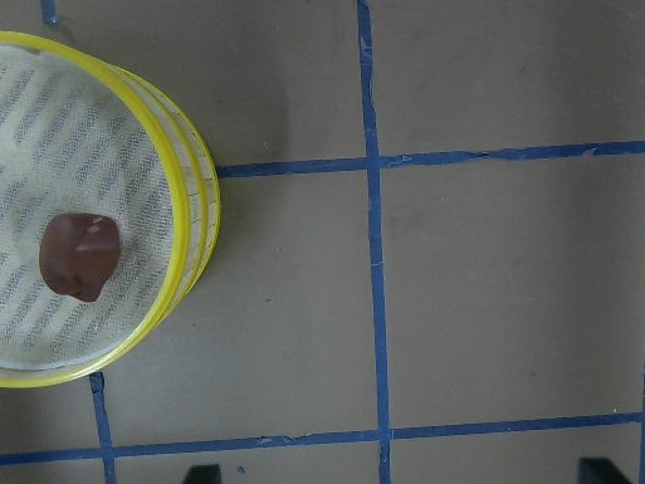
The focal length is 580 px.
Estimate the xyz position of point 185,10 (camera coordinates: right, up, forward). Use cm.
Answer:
(-10.5, 17.8, 46.3)

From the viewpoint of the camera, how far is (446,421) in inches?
19.94

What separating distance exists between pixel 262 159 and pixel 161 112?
0.106 m

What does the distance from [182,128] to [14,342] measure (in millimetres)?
188

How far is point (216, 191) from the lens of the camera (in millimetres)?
470

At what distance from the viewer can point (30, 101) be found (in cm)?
39.1

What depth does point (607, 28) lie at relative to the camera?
455 millimetres

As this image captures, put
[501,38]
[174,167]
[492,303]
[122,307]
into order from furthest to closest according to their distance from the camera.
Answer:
[492,303] > [501,38] > [122,307] > [174,167]

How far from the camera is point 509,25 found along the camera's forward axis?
457 mm

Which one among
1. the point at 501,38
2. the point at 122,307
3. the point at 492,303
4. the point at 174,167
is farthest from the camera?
the point at 492,303

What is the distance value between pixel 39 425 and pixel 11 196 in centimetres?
22.5

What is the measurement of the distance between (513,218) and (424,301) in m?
0.101

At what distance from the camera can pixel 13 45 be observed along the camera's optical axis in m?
0.366

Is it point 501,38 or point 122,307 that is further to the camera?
point 501,38

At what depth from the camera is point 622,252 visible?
481 mm

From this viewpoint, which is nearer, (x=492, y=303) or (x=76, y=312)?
(x=76, y=312)

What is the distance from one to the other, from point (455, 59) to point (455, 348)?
23.9 cm

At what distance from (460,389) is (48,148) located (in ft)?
1.217

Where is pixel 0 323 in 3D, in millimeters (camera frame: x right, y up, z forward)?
(-220, -56, 409)

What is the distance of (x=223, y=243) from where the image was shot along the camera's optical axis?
1.603 ft

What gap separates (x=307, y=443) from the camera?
1.681ft

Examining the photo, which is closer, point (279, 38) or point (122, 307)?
point (122, 307)

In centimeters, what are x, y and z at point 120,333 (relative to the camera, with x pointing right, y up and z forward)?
(-13.8, -6.3, 40.4)
